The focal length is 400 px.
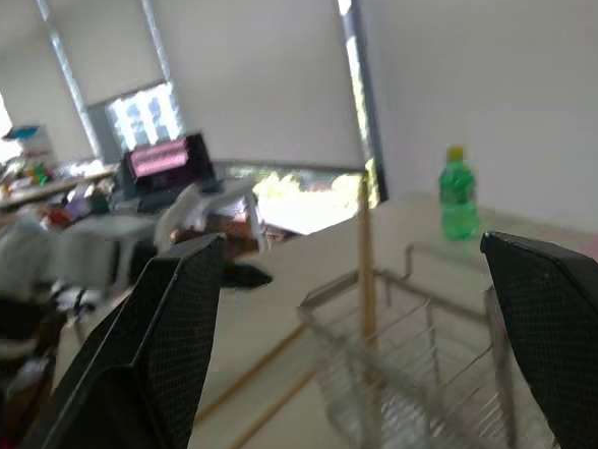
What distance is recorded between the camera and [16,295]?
33.8 centimetres

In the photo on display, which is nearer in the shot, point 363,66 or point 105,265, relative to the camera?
point 105,265

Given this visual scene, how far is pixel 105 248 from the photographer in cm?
35.2

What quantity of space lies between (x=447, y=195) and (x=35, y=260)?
56.8 cm

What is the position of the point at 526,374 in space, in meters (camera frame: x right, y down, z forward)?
(0.047, 0.031, 0.083)

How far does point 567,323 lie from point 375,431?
0.315 meters

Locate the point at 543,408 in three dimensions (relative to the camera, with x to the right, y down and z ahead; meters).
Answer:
(0.047, 0.036, 0.078)

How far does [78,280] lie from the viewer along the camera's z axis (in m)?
0.346

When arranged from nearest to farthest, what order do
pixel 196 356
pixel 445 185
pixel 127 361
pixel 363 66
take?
pixel 127 361
pixel 196 356
pixel 445 185
pixel 363 66

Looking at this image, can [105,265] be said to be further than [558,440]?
Yes

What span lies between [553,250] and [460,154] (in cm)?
63.8

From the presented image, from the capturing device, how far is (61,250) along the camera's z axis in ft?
1.138

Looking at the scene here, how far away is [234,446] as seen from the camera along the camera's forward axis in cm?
38.4

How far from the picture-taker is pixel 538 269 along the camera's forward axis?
0.257ft

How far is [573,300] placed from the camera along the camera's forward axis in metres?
0.068

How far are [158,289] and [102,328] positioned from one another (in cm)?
1.0

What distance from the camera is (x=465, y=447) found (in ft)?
0.975

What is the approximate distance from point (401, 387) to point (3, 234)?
344 mm

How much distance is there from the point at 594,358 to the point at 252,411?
16.09 inches

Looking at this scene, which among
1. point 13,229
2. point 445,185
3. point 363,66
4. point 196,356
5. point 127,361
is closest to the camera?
point 127,361

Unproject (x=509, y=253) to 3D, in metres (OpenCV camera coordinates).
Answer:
(0.047, 0.006, 0.090)

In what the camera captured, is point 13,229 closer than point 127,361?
No

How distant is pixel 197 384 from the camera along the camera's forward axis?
76 millimetres
